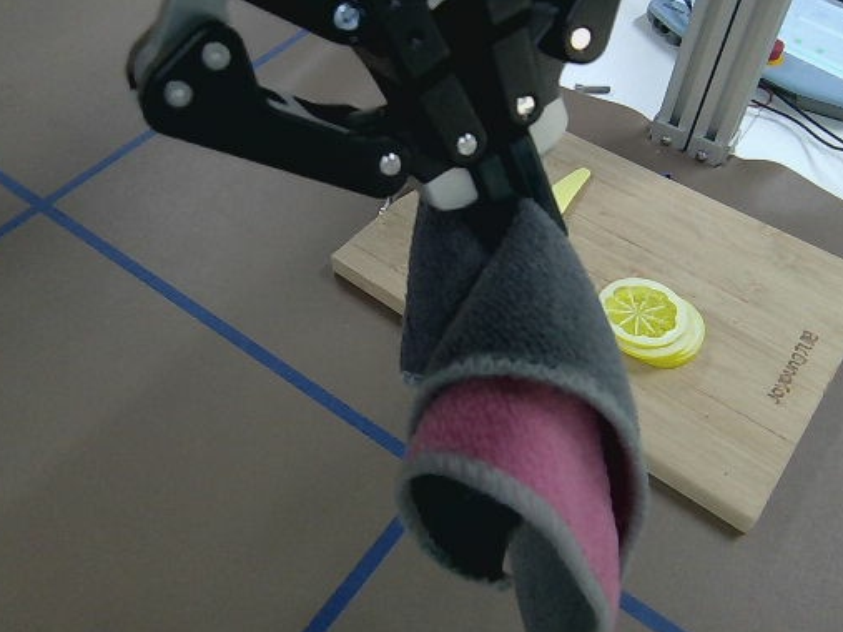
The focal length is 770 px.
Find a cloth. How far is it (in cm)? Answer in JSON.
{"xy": [522, 469], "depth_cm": 16.1}
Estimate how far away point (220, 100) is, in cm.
18.0
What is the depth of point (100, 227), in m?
0.613
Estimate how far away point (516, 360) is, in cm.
17.9
